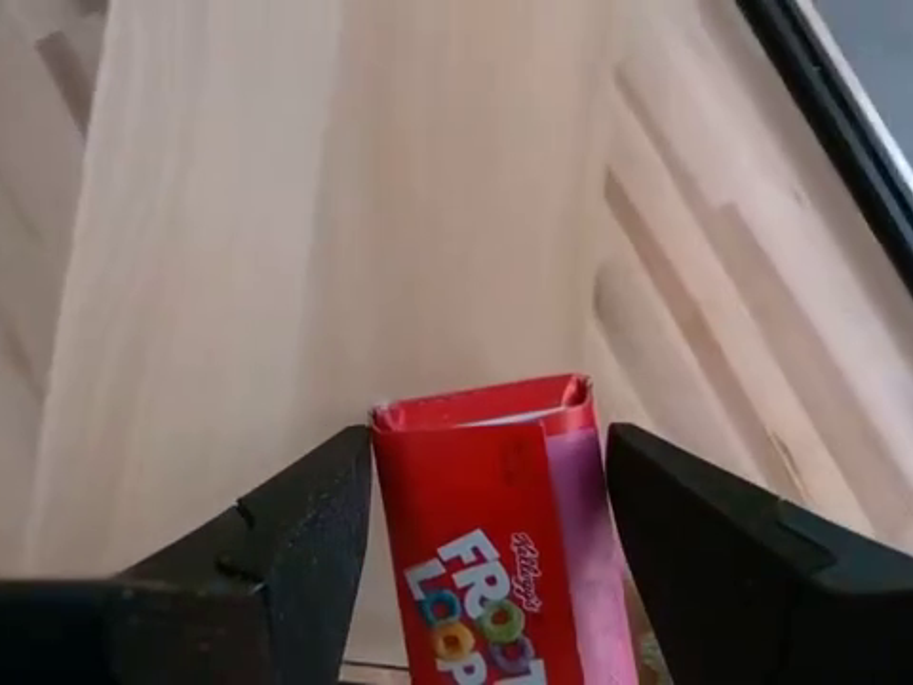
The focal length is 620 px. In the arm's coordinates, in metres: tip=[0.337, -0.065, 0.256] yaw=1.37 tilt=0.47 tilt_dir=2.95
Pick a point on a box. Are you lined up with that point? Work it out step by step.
Box: at (493, 505)
Where the gripper would land: (496, 448)
Gap right in the picture ≈ -0.001 m
Gap up in the picture ≈ -0.008 m
Picture right, in the arm's axes = (cos(yaw), sin(yaw)) = (cos(1.37), sin(1.37)) = (0.199, 0.980)
Picture up, in the arm's axes = (-sin(yaw), cos(yaw)) = (-0.980, 0.199)
Move = gap right · picture right + gap up · picture up = -0.001 · (0.199, 0.980) + (-0.008) · (-0.980, 0.199) = (0.008, -0.003) m
Goal = tip + move = (0.337, -0.065) + (0.008, -0.003) = (0.345, -0.068) m
Distance to move = √(0.008² + (-0.003)²) = 0.009 m
Lined up (within 0.02 m)? 0.009 < 0.02, so yes
